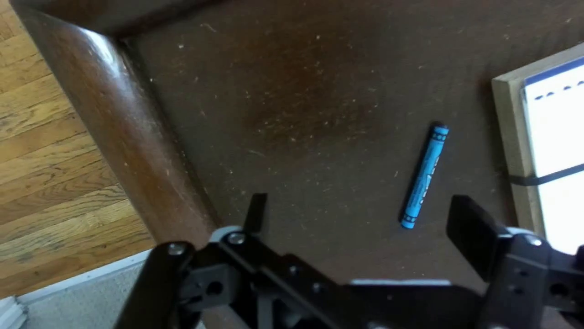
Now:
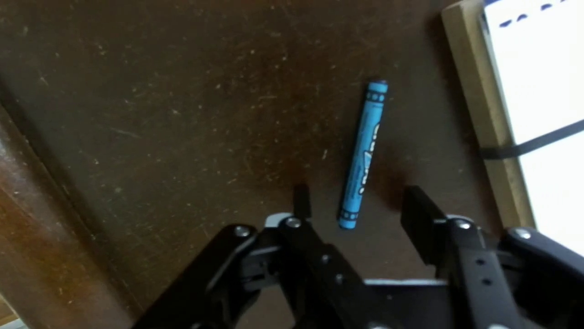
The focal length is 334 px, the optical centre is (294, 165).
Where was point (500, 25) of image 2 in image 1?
[535, 98]
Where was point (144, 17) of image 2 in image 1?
[282, 74]
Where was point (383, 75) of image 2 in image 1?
[445, 121]
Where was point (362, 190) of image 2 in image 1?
[422, 201]
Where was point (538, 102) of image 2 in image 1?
[555, 149]
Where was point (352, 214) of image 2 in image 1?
[413, 217]
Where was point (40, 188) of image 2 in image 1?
[193, 189]
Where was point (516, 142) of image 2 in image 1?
[537, 175]
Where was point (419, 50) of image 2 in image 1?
[472, 105]
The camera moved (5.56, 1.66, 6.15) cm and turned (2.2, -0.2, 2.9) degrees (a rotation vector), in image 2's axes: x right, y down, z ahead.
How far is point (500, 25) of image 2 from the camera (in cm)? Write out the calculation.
In image 1: (535, 98)
Lens distortion: small
With the camera's turn undone = (535, 98) rotated by (-2.2, 0.2, -2.9) degrees = (532, 99)
Disparity in y = 99 - 25 = 74 px
Pixels from centre = 99 - 165 = -66 px
Depth = (focal length · move down - pixels from centre · move ahead) / disparity = (334 · 1.66 - (-66) · 6.15) / 74 = (554.44 - (-405.9)) / 74 = 960.34 / 74 = 13.0 cm
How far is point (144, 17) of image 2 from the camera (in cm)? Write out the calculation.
In image 1: (282, 74)
Lens distortion: small
With the camera's turn undone = (282, 74) rotated by (-2.2, 0.2, -2.9) degrees = (279, 88)
Disparity in x = 279 - 144 = 135 px
Pixels from centre = 279 - 294 = -15 px
Depth = (focal length · move right - pixels from centre · move ahead) / disparity = (334 · 5.56 - (-15) · 6.15) / 135 = (1857.04 - (-92.25)) / 135 = 1949.29 / 135 = 14.4 cm
